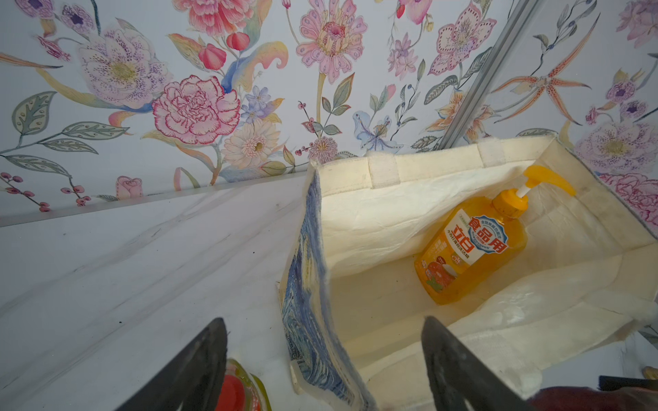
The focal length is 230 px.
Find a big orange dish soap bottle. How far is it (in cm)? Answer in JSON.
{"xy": [480, 237], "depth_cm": 31.9}
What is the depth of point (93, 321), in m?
0.333
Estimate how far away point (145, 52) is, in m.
0.357
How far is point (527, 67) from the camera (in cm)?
59.0
